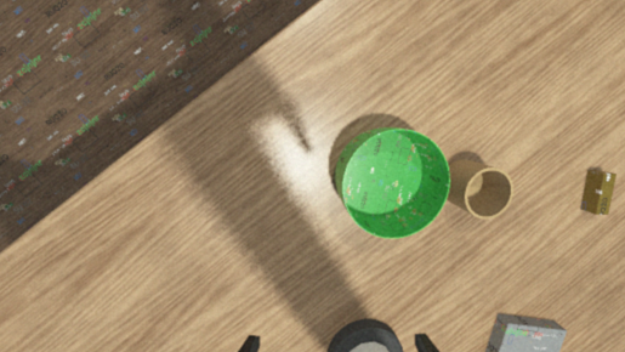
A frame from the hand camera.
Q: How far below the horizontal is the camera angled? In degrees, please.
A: 76
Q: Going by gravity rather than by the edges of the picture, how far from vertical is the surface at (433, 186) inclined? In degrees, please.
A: 3
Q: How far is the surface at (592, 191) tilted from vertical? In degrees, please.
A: 0
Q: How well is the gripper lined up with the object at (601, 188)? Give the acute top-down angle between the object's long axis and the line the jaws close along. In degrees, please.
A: 86
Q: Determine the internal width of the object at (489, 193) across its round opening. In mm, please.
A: 49
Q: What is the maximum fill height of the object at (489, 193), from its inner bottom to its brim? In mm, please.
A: 48
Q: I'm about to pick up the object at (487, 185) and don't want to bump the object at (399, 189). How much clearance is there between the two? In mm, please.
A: 22
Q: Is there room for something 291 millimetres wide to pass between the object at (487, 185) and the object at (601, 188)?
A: No
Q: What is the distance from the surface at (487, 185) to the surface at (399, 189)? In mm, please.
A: 102
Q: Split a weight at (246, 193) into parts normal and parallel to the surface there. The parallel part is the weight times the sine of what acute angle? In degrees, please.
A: 0
